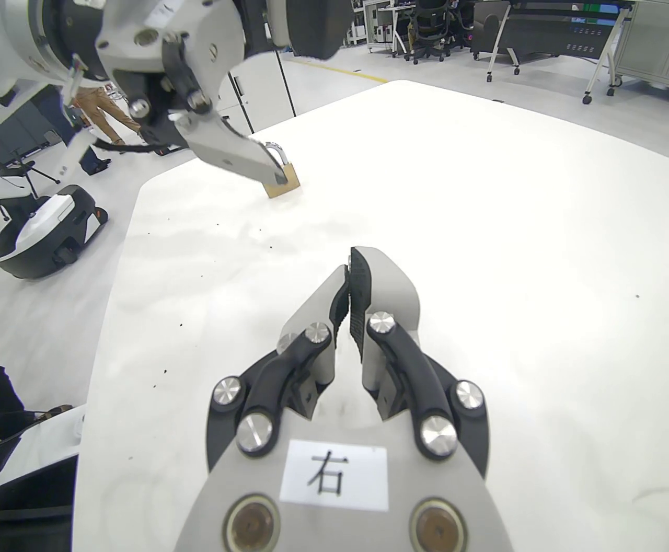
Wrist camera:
Need depth of point 357,354 from the camera. Report lengths in centimeters. A rough figure will do. Spell it out.
sixteen centimetres
Check: point 587,290 nearer than 9.2 centimetres to camera? (Y/N)
N
Work out how far point 305,145 is from the camera's viewpoint. Report lengths in centimeters. A rough figure will do. Spell it out.
forty-two centimetres
